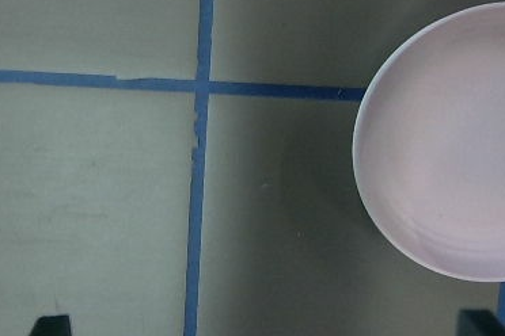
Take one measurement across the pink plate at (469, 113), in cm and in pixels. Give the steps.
Real size ≈ 20.5 cm
Opposite edges: (457, 276), (500, 3)
Apparent size = sqrt((500 - 457)^2 + (276 - 3)^2) = 276 px
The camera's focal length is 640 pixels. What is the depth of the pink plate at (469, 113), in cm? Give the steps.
Distance = focal length * real size / apparent size = 640 * 20.5 / 276 = 47.5 cm
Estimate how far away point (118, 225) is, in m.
0.500
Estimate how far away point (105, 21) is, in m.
0.468
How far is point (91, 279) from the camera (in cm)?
50.9
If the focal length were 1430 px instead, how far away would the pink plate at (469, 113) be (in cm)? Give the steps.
Distance = focal length * real size / apparent size = 1430 * 20.5 / 276 = 106.2 cm
